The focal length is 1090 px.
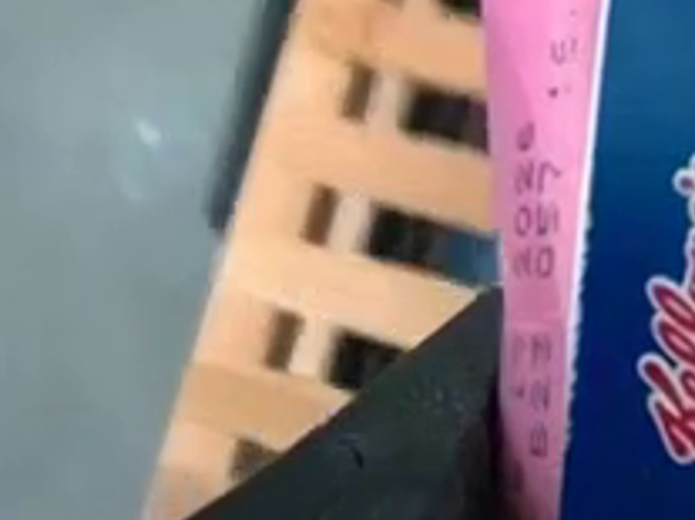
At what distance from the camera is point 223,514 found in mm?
67

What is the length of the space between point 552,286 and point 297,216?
0.16m

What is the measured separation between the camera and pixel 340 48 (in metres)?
0.23

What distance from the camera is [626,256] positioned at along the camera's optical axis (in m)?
0.07

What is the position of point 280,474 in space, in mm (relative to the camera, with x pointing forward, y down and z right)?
(71, 13, -4)

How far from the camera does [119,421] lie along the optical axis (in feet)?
4.71

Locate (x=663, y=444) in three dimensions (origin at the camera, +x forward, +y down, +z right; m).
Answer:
(0.070, 0.012, 0.021)

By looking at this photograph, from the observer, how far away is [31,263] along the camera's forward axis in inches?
58.34

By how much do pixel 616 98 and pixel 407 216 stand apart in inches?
6.38

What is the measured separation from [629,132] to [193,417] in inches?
7.18

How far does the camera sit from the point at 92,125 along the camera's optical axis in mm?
1468

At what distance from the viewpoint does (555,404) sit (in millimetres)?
73

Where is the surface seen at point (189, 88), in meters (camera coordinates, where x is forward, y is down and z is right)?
(1.439, -0.221, -0.195)

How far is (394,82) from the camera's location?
0.23 metres

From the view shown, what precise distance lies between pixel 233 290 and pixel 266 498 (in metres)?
0.17

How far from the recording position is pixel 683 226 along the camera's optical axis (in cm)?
6.8
